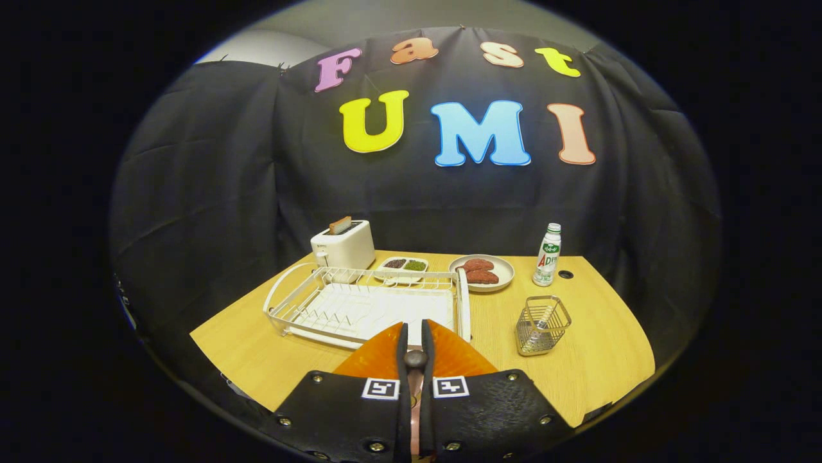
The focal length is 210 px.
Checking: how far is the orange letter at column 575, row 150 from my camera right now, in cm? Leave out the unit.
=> 55.2
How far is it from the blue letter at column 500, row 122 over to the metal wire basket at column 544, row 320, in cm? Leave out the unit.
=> 72.1
